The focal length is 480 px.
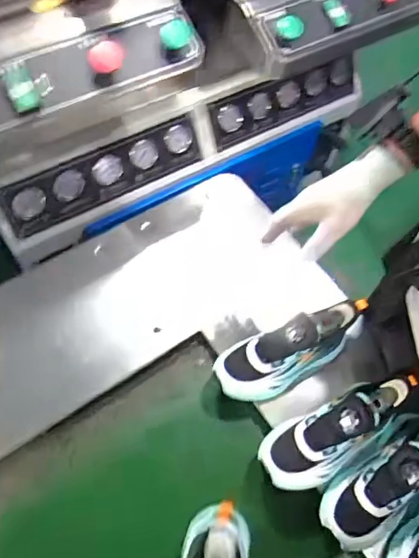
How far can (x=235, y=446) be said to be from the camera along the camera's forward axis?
2.360ft

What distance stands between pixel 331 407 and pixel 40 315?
0.469 metres

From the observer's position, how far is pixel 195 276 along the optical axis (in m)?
0.846

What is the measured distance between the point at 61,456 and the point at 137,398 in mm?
128

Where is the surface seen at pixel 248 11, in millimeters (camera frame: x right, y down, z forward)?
(69, -475, 825)

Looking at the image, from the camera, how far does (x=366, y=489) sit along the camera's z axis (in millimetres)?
625

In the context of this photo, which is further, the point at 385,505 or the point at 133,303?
the point at 133,303

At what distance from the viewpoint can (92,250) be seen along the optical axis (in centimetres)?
81.5

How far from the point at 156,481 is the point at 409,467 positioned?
342 millimetres

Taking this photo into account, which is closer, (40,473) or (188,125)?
(40,473)

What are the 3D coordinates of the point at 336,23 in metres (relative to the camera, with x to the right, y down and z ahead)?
(0.233, -0.469, 0.853)

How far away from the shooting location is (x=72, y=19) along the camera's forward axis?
661 mm

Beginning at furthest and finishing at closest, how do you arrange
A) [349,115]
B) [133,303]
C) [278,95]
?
[349,115], [278,95], [133,303]

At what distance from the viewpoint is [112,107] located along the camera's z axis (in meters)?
0.676

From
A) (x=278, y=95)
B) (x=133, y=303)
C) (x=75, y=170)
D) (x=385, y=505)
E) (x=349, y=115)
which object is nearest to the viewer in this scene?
(x=385, y=505)

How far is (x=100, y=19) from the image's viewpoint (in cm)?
66.7

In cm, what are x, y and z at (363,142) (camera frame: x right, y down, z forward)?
(43.1, -38.3, 132.7)

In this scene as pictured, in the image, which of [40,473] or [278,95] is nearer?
[40,473]

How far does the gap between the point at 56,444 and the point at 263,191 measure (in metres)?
0.834

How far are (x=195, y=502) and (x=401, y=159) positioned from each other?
0.541 metres

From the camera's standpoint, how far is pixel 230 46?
3.218 feet

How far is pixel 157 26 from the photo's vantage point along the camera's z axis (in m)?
0.694

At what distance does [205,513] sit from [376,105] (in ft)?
3.537
